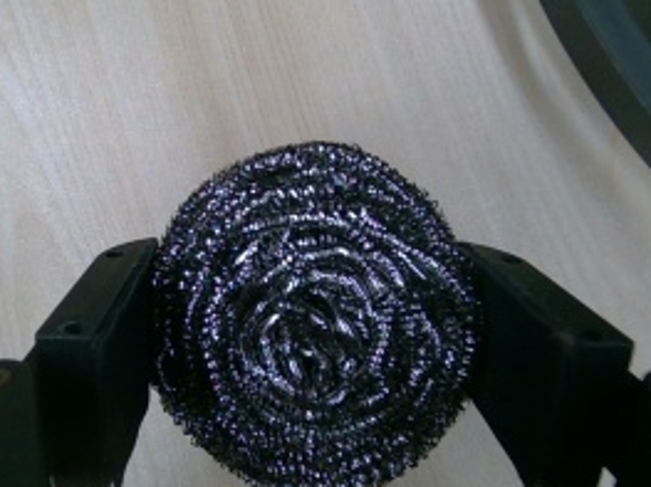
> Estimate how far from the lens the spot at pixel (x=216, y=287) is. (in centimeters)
7.8 centimeters
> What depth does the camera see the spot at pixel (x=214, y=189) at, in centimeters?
8.3 centimeters
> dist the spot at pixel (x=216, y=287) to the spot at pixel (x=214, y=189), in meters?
0.016 meters
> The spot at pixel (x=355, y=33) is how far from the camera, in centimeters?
16.2 centimeters
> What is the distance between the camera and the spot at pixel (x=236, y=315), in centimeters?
7.7 centimeters
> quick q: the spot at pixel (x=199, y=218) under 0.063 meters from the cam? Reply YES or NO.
NO
